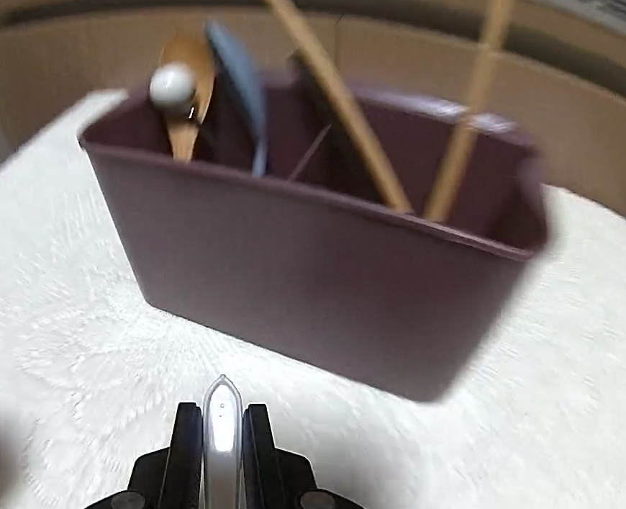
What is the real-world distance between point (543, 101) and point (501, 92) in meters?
0.037

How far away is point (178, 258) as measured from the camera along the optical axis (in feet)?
0.621

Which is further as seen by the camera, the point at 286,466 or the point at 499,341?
the point at 499,341

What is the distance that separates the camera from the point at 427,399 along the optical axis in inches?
7.77

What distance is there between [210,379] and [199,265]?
0.191ft

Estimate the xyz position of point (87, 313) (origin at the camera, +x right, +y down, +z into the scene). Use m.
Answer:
(-0.127, 0.032, 0.226)

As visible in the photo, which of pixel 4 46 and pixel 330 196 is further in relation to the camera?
pixel 4 46

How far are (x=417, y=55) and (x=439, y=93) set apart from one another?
37 mm

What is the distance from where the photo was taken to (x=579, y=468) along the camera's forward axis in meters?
0.177

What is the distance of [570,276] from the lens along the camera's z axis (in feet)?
0.881

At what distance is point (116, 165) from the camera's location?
0.525 ft

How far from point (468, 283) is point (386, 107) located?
0.091 m

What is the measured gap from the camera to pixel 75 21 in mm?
384

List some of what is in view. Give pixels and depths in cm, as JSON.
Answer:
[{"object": "purple utensil caddy", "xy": [319, 288], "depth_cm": 16.9}]

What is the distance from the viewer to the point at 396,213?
13.3cm

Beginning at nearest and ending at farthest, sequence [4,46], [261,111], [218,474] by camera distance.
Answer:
1. [218,474]
2. [261,111]
3. [4,46]

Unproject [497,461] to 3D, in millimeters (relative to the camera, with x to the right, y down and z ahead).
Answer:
(92, 92, 181)

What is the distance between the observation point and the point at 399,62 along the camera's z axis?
1.111 ft
